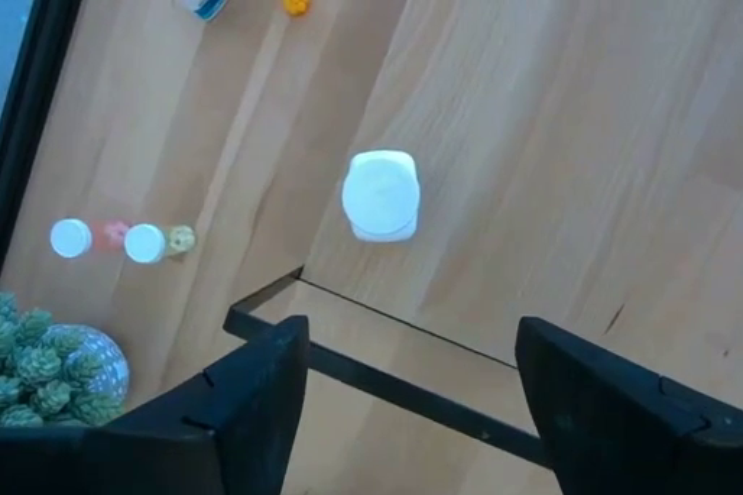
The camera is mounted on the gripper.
### Is the green plant at [2, 359] sitting left or right of the fingertips?
Left!

### Still short of the green plant at [2, 359] after the jaws advance 0.3m straight ahead?
no

### Am I, at my fingertips, closer than 0.074m to the white cap at [382, 194]?
no

